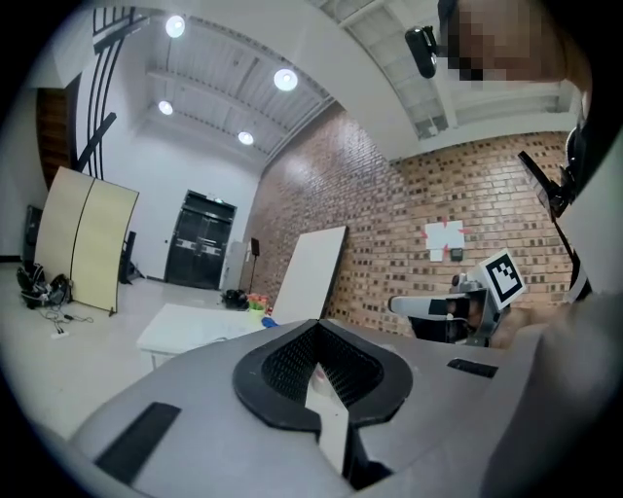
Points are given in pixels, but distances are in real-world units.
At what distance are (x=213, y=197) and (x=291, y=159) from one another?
329.1 centimetres

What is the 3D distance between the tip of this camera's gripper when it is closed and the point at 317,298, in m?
1.427

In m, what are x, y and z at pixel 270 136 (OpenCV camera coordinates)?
(-1.714, -4.332, 4.798)

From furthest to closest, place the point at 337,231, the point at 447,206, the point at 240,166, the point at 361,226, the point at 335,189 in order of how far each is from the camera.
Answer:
1. the point at 240,166
2. the point at 335,189
3. the point at 337,231
4. the point at 361,226
5. the point at 447,206

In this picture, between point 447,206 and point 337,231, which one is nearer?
point 447,206

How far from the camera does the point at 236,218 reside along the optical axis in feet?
17.298

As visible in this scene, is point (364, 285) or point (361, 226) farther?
point (361, 226)

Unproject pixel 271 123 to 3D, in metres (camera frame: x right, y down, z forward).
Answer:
(-1.522, -4.415, 4.163)

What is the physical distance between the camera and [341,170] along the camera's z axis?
2040mm

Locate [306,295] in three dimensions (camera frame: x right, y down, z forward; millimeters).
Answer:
(-90, 534, 1600)

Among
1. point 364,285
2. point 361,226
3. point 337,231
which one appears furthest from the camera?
point 337,231

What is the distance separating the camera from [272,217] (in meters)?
3.572

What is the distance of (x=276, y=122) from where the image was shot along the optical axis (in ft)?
13.813

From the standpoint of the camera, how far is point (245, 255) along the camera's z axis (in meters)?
4.555

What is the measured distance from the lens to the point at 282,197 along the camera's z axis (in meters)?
3.389

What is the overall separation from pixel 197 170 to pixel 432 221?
665.1cm

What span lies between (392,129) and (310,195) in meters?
1.660

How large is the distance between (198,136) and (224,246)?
451.3 cm

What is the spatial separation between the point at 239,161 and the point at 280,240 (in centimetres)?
478.8

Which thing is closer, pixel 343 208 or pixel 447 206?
pixel 447 206

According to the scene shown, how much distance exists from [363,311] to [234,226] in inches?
216.24

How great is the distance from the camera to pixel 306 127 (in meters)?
3.681

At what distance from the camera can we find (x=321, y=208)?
7.080 ft

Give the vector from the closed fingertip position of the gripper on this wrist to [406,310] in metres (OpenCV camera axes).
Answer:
(0.131, 0.042, 0.081)

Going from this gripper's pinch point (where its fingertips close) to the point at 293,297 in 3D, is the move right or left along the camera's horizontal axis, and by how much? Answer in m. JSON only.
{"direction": "left", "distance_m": 0.262}

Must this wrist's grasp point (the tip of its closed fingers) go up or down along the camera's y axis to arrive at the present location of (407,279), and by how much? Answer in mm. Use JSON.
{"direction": "down", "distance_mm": 212}

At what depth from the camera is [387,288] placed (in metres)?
1.196
